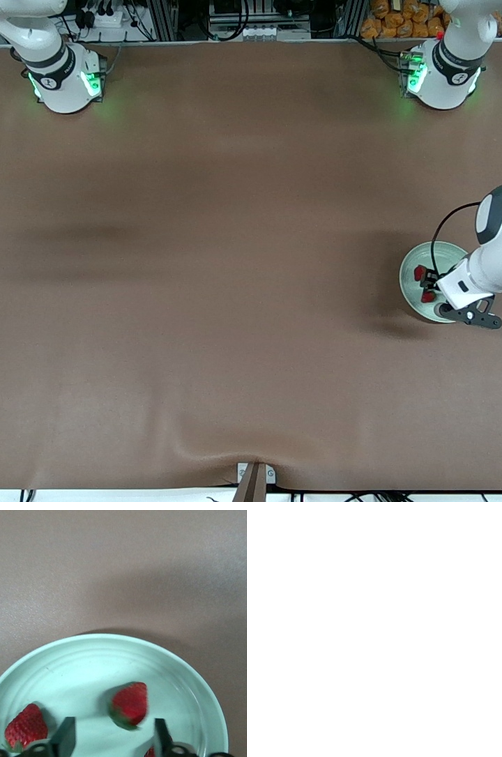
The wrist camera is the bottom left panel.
How much space is there between your fingertips and the plate at column 196, row 684? Answer in a sentence.
The gap from the gripper tips to the plate at column 196, row 684 is around 74 mm.
